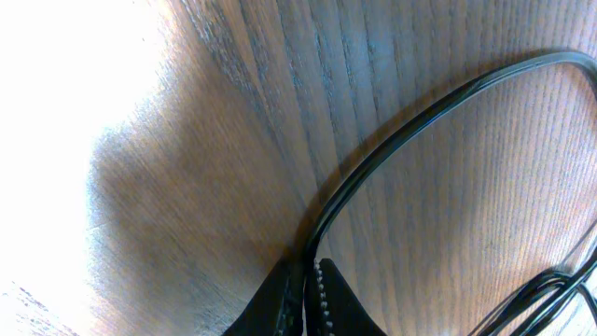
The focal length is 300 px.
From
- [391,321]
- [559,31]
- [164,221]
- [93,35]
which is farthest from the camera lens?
[391,321]

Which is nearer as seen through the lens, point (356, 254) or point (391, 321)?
point (356, 254)

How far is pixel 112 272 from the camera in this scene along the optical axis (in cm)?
7.2

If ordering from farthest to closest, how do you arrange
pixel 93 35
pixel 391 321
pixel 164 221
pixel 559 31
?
1. pixel 391 321
2. pixel 559 31
3. pixel 164 221
4. pixel 93 35

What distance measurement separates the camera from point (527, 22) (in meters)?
0.088

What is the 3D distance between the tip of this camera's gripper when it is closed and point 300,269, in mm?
4

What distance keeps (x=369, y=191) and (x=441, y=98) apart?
3.4 centimetres

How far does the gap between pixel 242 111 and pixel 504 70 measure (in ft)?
0.270

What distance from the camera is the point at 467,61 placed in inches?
3.37

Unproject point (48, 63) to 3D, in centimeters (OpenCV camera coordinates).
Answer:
(-4.2, -1.8, 5.0)

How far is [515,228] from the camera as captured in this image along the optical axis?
0.142 metres

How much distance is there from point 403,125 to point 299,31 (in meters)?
0.041

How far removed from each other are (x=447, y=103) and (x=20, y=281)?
11.5 centimetres

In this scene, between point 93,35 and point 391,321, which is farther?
point 391,321

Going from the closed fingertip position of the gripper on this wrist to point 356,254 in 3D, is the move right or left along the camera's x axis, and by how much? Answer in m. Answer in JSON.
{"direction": "right", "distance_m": 0.020}

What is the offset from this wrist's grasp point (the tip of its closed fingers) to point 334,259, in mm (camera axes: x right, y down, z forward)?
(12, -3, 6)

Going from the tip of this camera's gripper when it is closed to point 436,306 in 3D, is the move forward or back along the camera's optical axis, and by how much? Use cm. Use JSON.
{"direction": "forward", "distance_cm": 5.0}

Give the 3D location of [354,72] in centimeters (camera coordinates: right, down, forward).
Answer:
(1.3, -2.3, 7.3)

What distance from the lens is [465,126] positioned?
9.7cm

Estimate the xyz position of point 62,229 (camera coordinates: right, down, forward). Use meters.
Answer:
(-0.050, 0.013, 0.063)

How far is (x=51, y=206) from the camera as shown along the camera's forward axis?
60mm

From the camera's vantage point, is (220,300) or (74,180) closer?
(74,180)

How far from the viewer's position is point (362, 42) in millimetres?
71

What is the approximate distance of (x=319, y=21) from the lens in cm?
6.5

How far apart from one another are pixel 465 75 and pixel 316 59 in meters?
0.048

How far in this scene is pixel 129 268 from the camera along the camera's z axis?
73 millimetres

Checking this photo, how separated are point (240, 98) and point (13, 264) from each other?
0.192 ft
